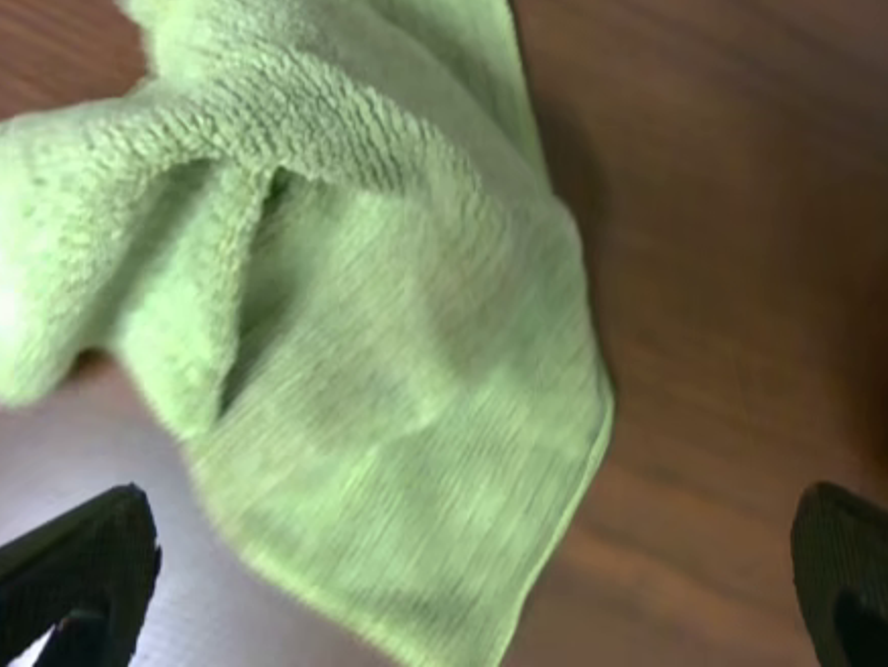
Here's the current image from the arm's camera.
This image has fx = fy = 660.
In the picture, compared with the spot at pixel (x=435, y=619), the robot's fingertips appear higher.
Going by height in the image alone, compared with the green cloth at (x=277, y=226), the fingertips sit lower.
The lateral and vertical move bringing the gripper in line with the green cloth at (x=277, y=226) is 6.2 cm left and 0.3 cm up.
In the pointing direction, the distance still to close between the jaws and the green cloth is 13.4 cm.
